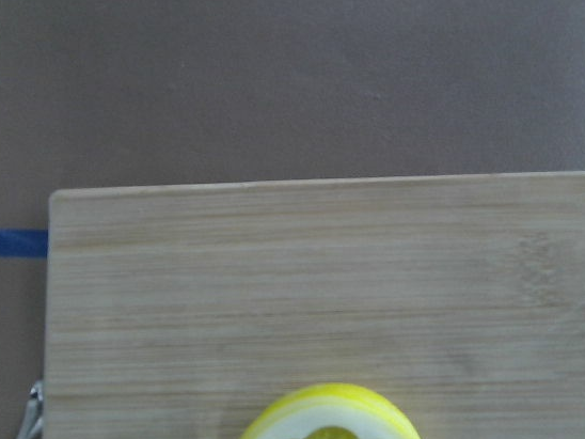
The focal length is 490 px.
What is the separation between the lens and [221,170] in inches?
7.14

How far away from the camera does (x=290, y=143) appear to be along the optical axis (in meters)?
0.182

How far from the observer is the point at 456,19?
7.30 inches

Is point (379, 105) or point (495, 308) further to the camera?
point (379, 105)

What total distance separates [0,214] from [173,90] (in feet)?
0.256

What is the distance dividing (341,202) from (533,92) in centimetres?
8.7

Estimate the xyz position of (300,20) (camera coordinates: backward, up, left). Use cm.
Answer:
(-18.7, 7.5, -0.3)

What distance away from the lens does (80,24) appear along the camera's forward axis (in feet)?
0.619

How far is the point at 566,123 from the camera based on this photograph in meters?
0.180

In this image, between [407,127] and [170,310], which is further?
[407,127]

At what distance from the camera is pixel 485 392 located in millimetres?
152

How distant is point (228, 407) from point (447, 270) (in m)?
0.081

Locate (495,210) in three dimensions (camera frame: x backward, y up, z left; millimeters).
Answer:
(-158, 3, -65)

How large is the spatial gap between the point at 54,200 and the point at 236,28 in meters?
0.091

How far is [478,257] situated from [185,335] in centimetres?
9.6

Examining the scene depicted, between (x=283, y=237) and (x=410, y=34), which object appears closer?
(x=283, y=237)

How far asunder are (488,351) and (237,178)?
0.336 feet

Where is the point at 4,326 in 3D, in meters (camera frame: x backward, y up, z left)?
(-0.176, -0.038, 0.103)

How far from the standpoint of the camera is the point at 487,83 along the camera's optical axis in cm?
18.2

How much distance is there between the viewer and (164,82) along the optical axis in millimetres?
186

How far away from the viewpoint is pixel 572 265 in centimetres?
15.6
